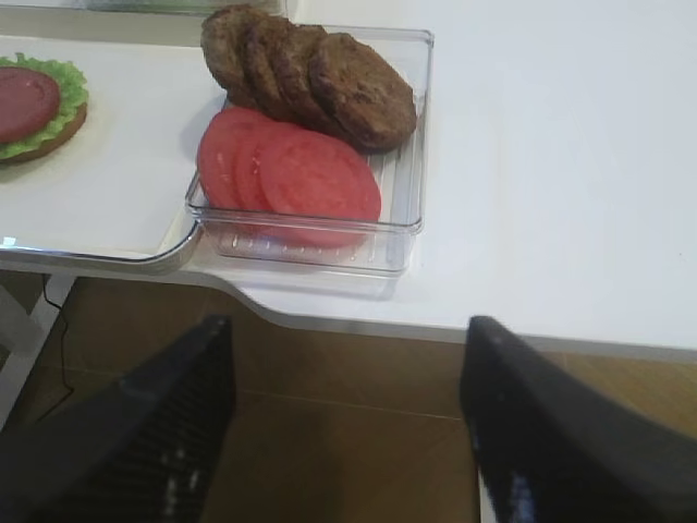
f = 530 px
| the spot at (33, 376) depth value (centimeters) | 116.9 |
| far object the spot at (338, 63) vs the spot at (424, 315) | spot at (338, 63) |
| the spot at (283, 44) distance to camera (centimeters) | 35.2 |
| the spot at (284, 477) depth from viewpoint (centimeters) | 104.8 |
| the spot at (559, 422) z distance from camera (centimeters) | 7.4 |
